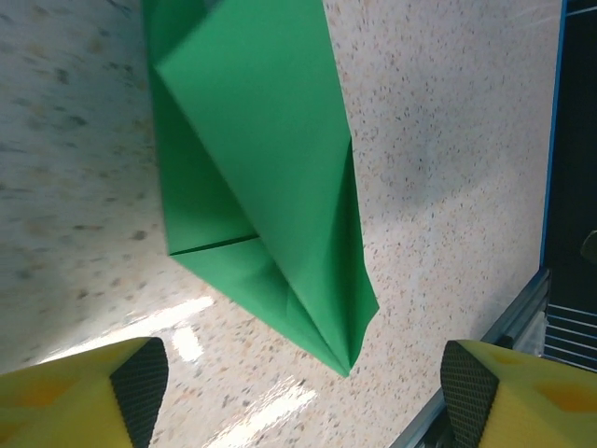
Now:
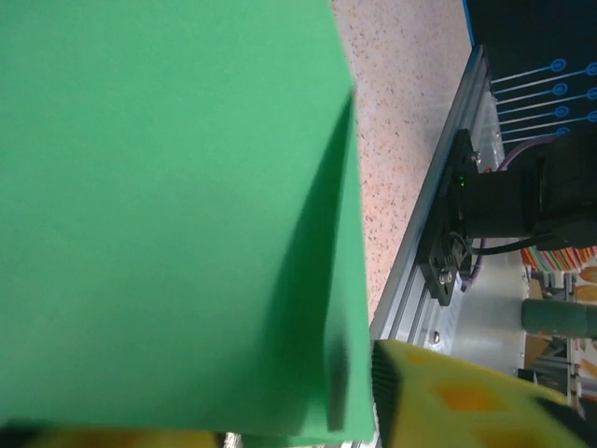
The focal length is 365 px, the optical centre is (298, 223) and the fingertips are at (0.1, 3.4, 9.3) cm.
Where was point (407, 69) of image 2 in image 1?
[477, 268]
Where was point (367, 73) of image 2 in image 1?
[446, 261]
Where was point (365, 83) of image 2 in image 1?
[441, 268]
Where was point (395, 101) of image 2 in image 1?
[458, 290]
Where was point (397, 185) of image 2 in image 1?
[434, 360]
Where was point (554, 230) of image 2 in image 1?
out of view
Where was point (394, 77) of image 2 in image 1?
[465, 271]
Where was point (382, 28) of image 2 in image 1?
[470, 231]
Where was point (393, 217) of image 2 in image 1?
[420, 387]
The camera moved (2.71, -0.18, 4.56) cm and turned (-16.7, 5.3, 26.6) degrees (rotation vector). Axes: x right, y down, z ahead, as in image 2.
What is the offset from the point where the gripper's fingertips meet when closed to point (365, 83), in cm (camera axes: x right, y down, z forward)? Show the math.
Match in image 1: (441, 268)
Lens distortion: small
Without the rotation = (441, 268) rotated by (16.7, -5.3, -26.6) degrees = (389, 103)
Disparity in x = 389 - 365 = 24 px
Pixels from centre = 389 - 298 = 91 px
Depth = (focal length · move right - pixels from centre · move ahead) / disparity = (365 · 2.71 - 91 · 4.56) / 24 = (989.15 - 414.96) / 24 = 574.19 / 24 = 23.9 cm
Right of the camera = (x - centre x) · depth / focal length = (365 - 298) · 23.9 / 365 = 4.4 cm
Down from the camera = (y - centre y) · depth / focal length = (83 - 223) · 23.9 / 365 = -9.2 cm
From the fingertips = (right, down, depth) - fingertips = (4.4, -9.2, 23.9) - (0.1, 3.4, 9.3) = (4.3, -12.6, 14.6) cm
Would closing now pinch that exact spot? no
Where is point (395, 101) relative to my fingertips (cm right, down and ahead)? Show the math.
Match in image 1: (458, 290)
Lens distortion: small, but the parallax is too slight for a reliable depth
Depth by eye ≈ 27.0 cm
Right of the camera = (x - centre x) · depth / focal length = (395 - 298) · 27.0 / 365 = 7.2 cm
Down from the camera = (y - centre y) · depth / focal length = (101 - 223) · 27.0 / 365 = -9.0 cm
From the fingertips = (right, down, depth) - fingertips = (7.2, -9.0, 27.0) - (0.1, 3.4, 9.3) = (7.1, -12.4, 17.7) cm
Would closing now pinch that exact spot? no
